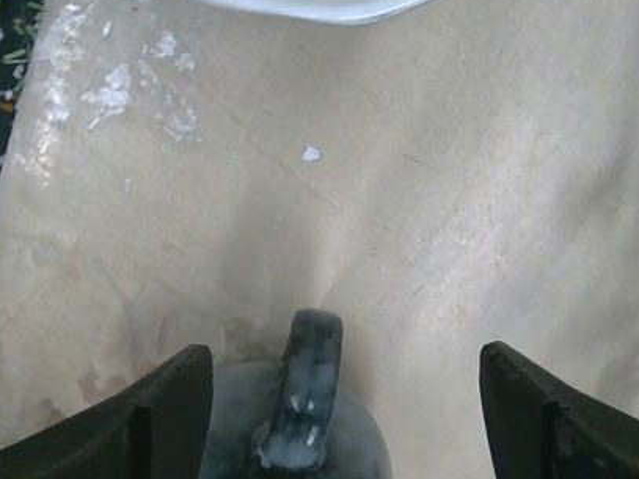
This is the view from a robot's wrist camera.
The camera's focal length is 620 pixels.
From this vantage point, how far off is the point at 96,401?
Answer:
26.6 cm
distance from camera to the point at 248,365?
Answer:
23.1 cm
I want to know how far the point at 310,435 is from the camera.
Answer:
17.5 cm
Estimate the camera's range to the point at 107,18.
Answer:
20.7 cm
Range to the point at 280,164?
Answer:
22.2 cm
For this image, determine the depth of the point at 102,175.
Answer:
22.7 cm
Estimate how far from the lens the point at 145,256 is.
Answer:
23.9 cm
